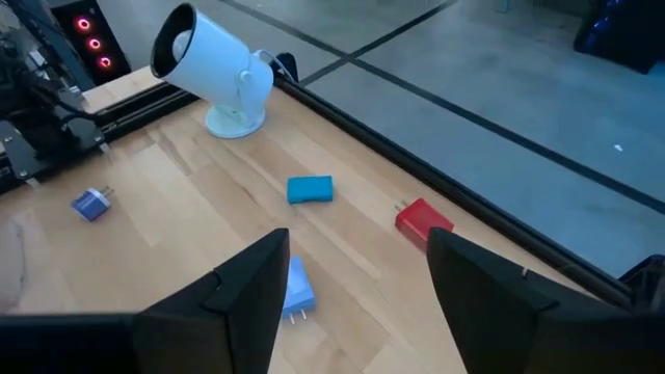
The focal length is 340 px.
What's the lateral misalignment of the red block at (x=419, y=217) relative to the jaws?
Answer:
98 mm right
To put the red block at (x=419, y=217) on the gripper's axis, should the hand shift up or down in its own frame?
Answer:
down
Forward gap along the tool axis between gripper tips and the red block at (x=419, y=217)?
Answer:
about 282 mm
